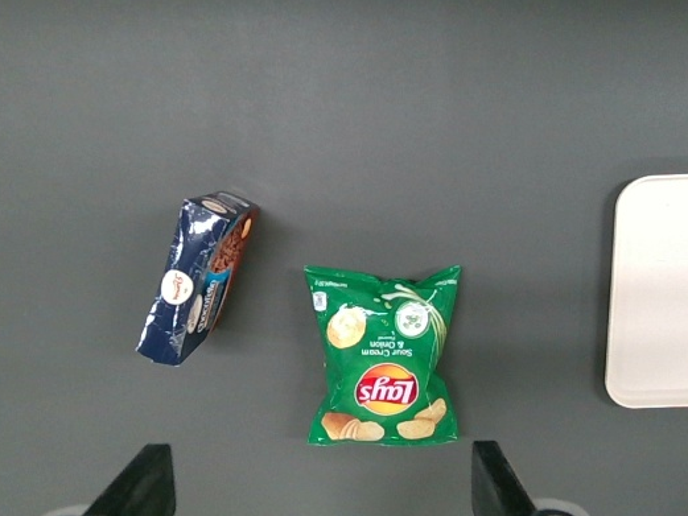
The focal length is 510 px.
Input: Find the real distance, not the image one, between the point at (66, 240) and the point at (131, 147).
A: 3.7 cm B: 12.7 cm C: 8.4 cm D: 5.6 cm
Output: B
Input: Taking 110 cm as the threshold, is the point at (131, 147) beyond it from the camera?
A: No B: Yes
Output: A
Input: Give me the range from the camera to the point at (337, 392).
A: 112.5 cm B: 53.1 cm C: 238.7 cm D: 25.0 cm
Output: B
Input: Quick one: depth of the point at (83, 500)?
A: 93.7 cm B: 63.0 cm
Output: B
